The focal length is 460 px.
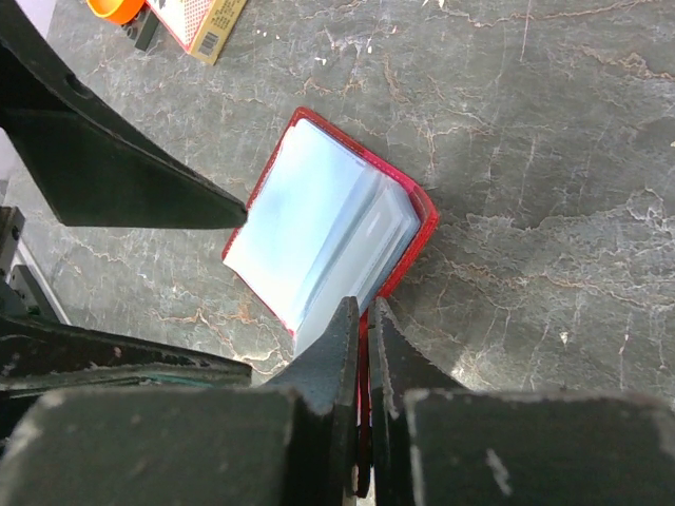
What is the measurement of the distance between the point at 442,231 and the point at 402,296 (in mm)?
35

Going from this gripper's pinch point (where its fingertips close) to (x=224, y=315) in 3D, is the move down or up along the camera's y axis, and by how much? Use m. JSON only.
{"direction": "down", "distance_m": 0.022}

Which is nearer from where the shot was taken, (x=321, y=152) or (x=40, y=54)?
(x=40, y=54)

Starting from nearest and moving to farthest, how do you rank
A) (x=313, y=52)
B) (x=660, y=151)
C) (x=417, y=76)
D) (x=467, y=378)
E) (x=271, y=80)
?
(x=660, y=151) → (x=467, y=378) → (x=417, y=76) → (x=313, y=52) → (x=271, y=80)

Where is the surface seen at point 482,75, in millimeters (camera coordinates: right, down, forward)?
(62, -76, 190)

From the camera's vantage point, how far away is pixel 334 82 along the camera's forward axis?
245 mm

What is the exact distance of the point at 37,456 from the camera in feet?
0.108

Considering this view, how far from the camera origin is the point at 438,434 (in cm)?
3.2

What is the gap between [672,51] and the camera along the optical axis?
0.477ft

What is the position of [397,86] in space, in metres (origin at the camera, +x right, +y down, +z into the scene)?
(0.029, -0.080, 0.219)

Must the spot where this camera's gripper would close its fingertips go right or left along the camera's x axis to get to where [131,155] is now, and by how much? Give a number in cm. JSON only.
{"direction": "left", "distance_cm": 8.4}

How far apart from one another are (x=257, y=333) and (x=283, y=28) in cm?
18.3

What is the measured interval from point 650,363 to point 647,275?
2.9 centimetres

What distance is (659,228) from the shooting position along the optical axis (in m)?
0.144

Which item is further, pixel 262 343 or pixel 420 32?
pixel 262 343

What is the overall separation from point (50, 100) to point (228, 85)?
16.9cm

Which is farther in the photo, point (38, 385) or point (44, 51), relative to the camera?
point (44, 51)

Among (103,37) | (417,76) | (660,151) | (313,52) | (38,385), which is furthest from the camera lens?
(103,37)

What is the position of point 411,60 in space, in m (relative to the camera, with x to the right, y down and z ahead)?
(0.036, -0.091, 0.214)

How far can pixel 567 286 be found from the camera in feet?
0.528

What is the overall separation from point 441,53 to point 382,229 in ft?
0.282

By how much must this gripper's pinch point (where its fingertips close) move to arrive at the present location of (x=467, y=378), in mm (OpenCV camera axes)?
(44, 34, 34)

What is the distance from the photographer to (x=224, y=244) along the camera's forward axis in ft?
0.971

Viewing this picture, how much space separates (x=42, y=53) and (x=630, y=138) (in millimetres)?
198

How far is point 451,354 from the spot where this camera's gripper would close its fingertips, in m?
0.061

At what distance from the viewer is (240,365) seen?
0.536 feet

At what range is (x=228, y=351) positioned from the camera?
0.931 feet
